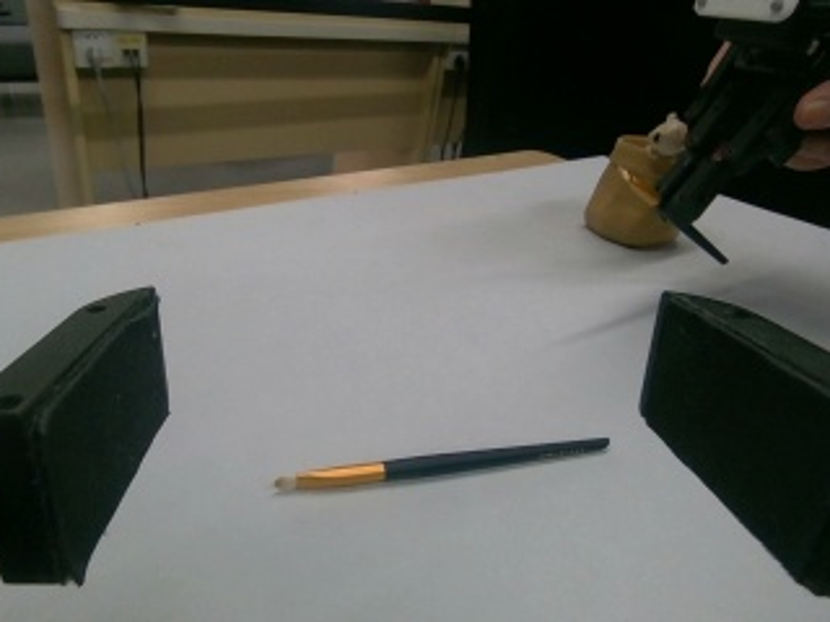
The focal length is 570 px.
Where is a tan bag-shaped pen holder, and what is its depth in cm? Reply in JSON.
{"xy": [623, 218], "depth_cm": 46.2}
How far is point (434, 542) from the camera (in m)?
0.21
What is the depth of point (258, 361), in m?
0.29
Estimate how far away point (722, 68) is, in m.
0.35
